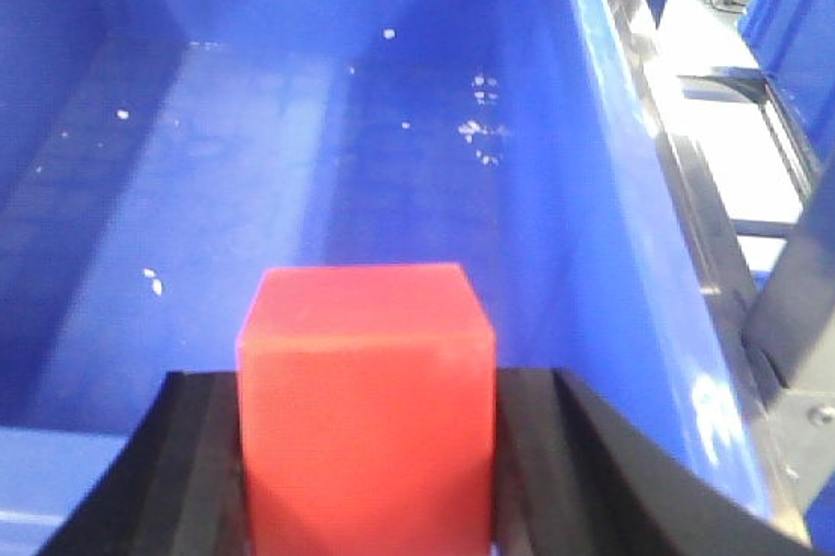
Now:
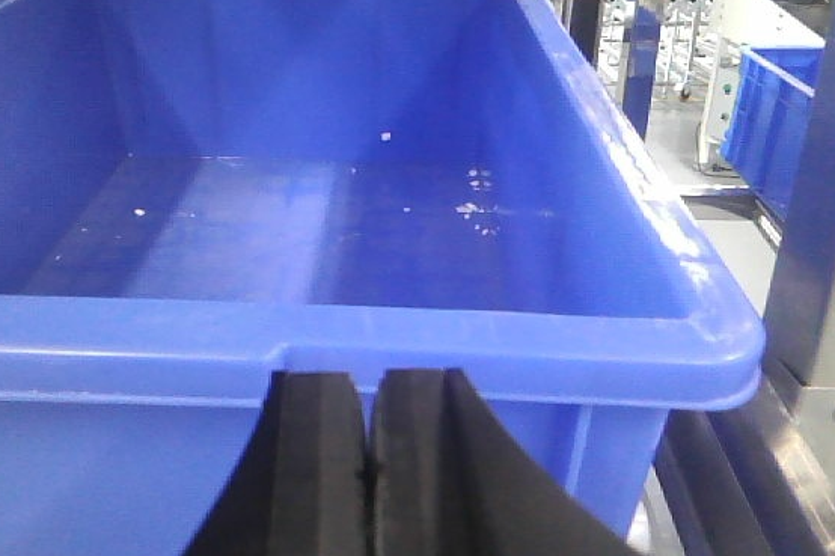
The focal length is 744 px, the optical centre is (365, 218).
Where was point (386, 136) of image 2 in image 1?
[390, 33]
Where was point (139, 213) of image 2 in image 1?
[122, 115]
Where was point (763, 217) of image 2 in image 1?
[769, 104]
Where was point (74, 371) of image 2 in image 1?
hidden
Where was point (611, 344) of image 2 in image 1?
hidden
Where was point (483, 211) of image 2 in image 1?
[485, 133]
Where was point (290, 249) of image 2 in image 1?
[283, 172]
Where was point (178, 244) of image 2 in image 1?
[166, 160]
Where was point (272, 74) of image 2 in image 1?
out of view
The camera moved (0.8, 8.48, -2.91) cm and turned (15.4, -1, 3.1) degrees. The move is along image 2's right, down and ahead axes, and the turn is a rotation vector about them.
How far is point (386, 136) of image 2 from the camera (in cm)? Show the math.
Same point in image 1: (390, 33)
Lens distortion: small
With the camera's turn undone = (390, 33) rotated by (-15.4, 1, -3.1) degrees = (398, 235)
Shift in y = 235 − 136 = 99 px
Pixels from centre = 235 − 218 = 17 px
Depth = (focal length × move down − pixels from centre × move ahead) / shift = (744 × 8.48 − 17 × (-2.91)) / 99 = (6309.12 − (-49.47)) / 99 = 6358.59 / 99 = 64.2 cm
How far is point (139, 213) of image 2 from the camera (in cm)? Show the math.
Same point in image 1: (122, 115)
Lens distortion: small
With the camera's turn undone = (122, 115) rotated by (-15.4, 1, -3.1) degrees = (136, 329)
Shift in y = 329 − 213 = 116 px
Pixels from centre = 329 − 218 = 111 px
Depth = (focal length × move down − pixels from centre × move ahead) / shift = (744 × 8.48 − 111 × (-2.91)) / 116 = (6309.12 − (-323.01)) / 116 = 6632.13 / 116 = 57.2 cm
